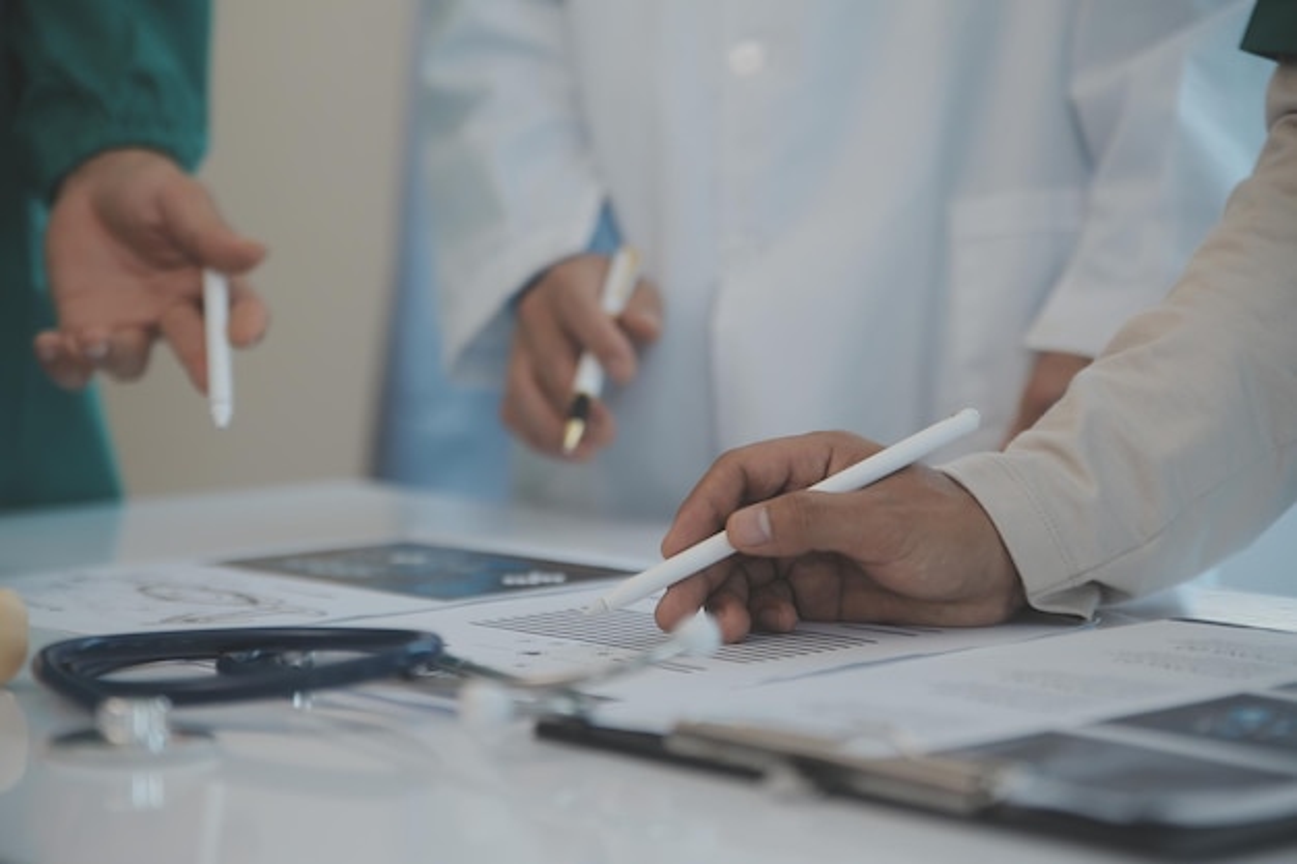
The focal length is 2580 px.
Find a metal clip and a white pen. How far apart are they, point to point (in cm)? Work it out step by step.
Metal clip: pixel (848, 765), depth ≈ 78.8 cm
White pen: pixel (827, 483), depth ≈ 100.2 cm
Gap across the image ≈ 8.2 cm
Depth gap = 100.2 - 78.8 = 21.4 cm
Distance = √(gap across the image² + depth gap²) = √(8.2² + 21.4²) = 22.9 cm
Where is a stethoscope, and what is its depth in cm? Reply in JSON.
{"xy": [311, 670], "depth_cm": 85.3}
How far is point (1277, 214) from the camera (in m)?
1.07
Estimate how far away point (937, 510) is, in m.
1.00
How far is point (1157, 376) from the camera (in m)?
1.05
